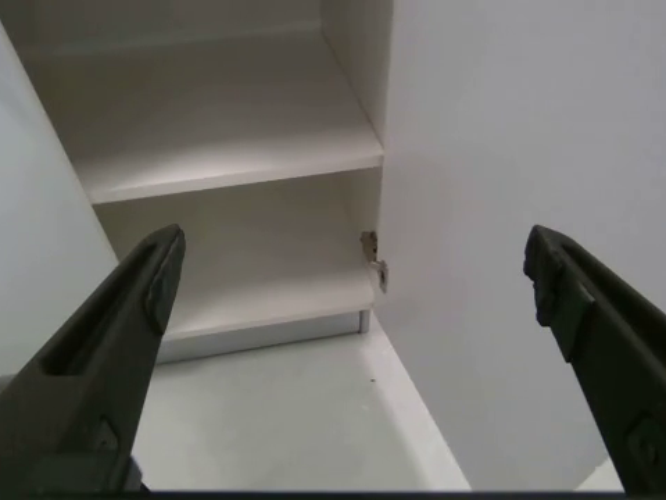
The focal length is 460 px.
> Need to know the nearer one: pixel (158, 59) or pixel (656, 103).
1) pixel (158, 59)
2) pixel (656, 103)
2) pixel (656, 103)
> Depth of pixel (471, 193) from the viewer?
1) 85.7 cm
2) 40.0 cm
3) 18.7 cm
2) 40.0 cm
> Who's closer to the camera, pixel (505, 75) or pixel (121, 35)?
1) pixel (121, 35)
2) pixel (505, 75)
2) pixel (505, 75)
> What depth does the camera see pixel (559, 453) at?
1) 36.5 cm
2) 74.6 cm
3) 152.4 cm
1) 36.5 cm
> 11 cm: is pixel (597, 164) farther than that from the camera?
1) No
2) Yes
2) Yes
